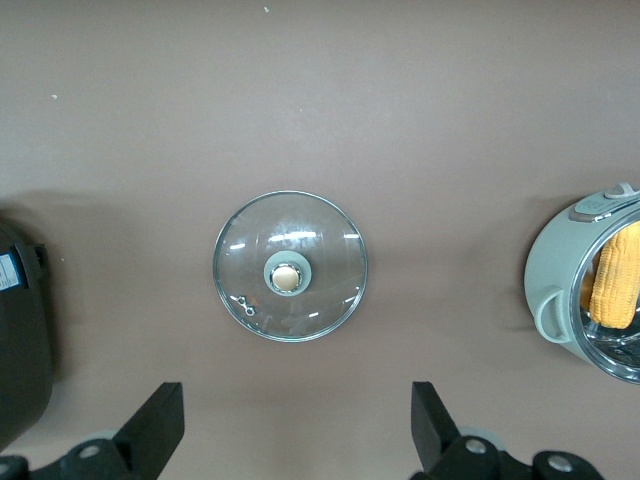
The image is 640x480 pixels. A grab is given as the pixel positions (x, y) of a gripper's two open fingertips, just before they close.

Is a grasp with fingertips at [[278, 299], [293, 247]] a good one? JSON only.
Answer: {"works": true}

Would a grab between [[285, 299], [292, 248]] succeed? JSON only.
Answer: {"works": true}

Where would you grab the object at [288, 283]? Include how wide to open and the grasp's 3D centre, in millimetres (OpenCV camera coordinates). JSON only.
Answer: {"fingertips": [[283, 302], [290, 245]], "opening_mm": 90, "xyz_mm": [-55, 46, 591]}

